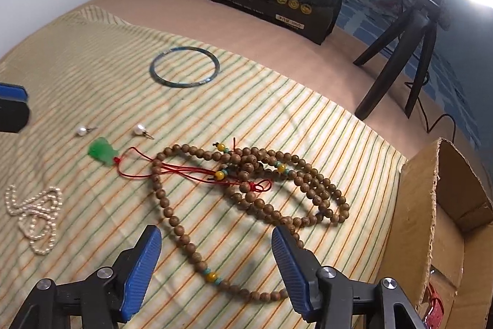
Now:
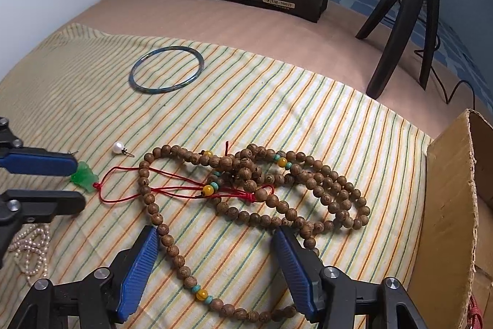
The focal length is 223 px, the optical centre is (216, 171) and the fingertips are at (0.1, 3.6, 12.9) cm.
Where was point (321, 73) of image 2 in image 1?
[319, 91]
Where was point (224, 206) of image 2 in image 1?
[231, 190]
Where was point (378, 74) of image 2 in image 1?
[368, 98]
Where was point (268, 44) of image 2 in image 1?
[277, 59]
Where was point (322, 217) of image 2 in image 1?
[308, 209]
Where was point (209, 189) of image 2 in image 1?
[220, 174]
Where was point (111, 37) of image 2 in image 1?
[132, 26]
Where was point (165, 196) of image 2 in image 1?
[180, 176]
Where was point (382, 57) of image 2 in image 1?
[374, 84]
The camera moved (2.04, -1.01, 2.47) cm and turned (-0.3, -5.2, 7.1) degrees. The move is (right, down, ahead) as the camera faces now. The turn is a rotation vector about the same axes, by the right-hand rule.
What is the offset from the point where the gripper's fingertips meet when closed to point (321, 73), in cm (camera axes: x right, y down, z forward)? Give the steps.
Match in image 1: (319, 91)
Lens distortion: too large to triangulate
Depth ~ 17.7 cm
Right of the camera ~ 9.9 cm
Down from the camera ~ -9.2 cm
Offset = (right, down, depth) - fingertips = (9.9, -9.2, 17.7) - (0.1, 3.6, 12.9) = (9.8, -12.8, 4.8) cm
Is that point where the fingertips would close? no
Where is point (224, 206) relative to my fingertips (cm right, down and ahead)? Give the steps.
Match in image 1: (231, 190)
Lens distortion: small
Corrected for the turn = (231, 190) rotated by (0.3, 5.2, -7.1) degrees = (254, 186)
Parallax in x = 254 - 224 = 30 px
Pixels from centre = 254 - 216 = 38 px
Depth = (focal length * move right - pixels from centre * move ahead) / parallax = (223 * 2.04 - 38 * 2.47) / 30 = (454.92 - 93.86) / 30 = 361.06 / 30 = 12.0 cm
Right of the camera = (x - centre x) * depth / focal length = (224 - 216) * 12.0 / 223 = 0.4 cm
Down from the camera = (y - centre y) * depth / focal length = (206 - 171) * 12.0 / 223 = 1.9 cm
Offset = (right, down, depth) - fingertips = (0.4, 1.9, 12.0) - (0.1, 3.6, 12.9) = (0.3, -1.7, -0.9) cm
Is that point where the fingertips would close? no
